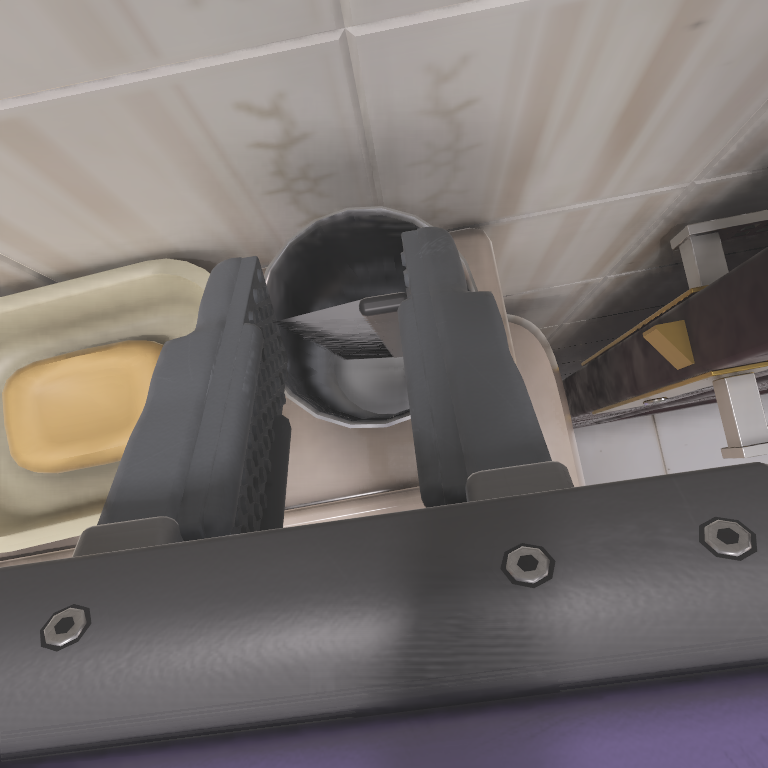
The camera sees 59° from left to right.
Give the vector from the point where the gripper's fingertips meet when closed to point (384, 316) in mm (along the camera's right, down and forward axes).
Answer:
(10, 4, -5)

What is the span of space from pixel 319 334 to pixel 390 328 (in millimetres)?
20

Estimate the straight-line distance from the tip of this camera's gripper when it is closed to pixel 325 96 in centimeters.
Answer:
8.0

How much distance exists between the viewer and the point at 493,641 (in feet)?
0.18

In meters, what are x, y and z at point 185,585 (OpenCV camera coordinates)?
(-0.019, 0.019, 0.065)

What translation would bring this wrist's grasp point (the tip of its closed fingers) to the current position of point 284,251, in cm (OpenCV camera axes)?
(-2.2, -2.4, 6.7)

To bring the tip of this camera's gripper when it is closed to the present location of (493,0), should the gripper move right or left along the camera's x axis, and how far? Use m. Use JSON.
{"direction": "right", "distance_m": 0.037}

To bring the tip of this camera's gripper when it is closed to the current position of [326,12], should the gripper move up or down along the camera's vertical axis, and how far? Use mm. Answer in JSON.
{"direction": "up", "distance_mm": 70}

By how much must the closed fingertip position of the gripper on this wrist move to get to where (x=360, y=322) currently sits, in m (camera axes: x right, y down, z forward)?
(0.004, 0.005, 0.005)

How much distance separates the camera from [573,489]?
0.07 meters

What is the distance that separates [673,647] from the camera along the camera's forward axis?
53 millimetres

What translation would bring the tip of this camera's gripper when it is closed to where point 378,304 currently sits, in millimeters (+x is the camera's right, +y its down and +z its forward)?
(8, 2, -10)

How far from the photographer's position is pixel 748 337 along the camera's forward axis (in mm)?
293

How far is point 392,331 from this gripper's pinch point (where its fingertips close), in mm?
30

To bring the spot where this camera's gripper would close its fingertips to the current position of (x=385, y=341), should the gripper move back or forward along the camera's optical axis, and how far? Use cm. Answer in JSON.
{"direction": "forward", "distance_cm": 5.2}

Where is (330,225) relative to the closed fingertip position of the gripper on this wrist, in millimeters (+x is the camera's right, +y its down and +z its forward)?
(-8, -33, 71)

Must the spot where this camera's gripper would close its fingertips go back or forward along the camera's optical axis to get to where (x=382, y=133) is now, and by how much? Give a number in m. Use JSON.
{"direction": "forward", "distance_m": 0.073}

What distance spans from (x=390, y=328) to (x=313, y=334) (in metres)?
0.02

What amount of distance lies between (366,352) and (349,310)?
101 mm

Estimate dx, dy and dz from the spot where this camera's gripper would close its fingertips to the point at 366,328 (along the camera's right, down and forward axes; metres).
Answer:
(0.005, 0.005, 0.017)
